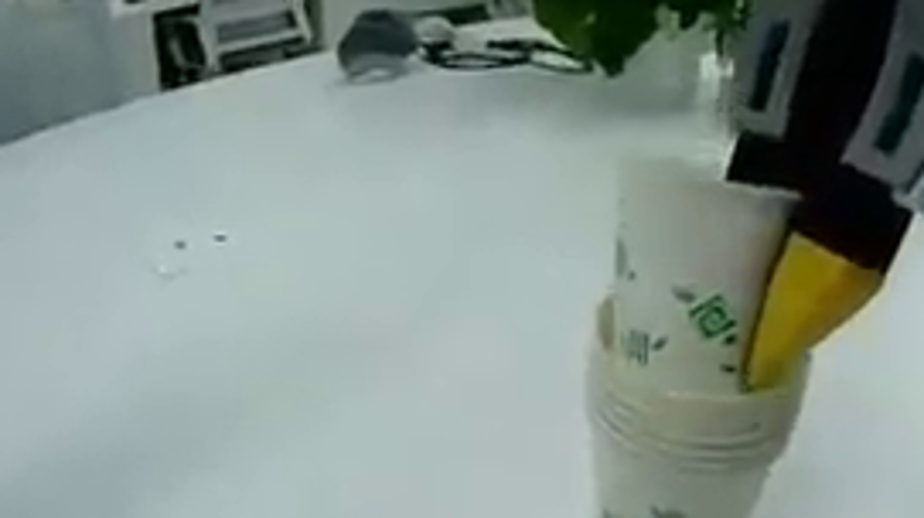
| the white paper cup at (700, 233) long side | 7 cm |
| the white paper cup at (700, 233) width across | 4 cm |
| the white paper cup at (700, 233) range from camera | 20 cm |
